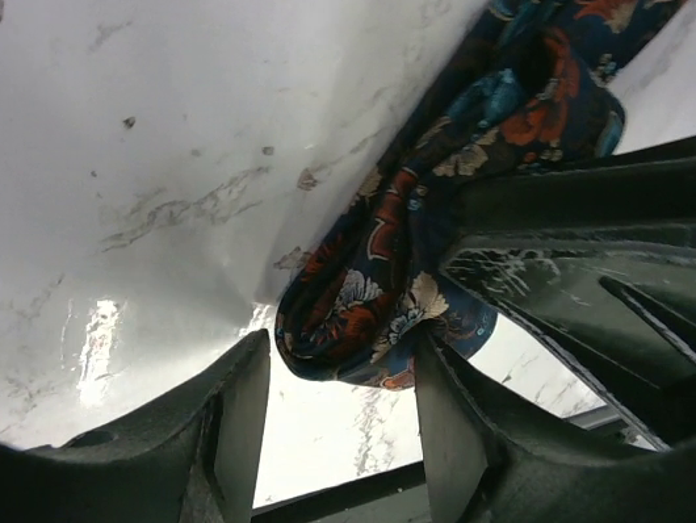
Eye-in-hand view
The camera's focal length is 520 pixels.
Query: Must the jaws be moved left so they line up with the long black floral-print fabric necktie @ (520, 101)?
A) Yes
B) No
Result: B) No
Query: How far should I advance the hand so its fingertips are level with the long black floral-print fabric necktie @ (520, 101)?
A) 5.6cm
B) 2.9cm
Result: B) 2.9cm
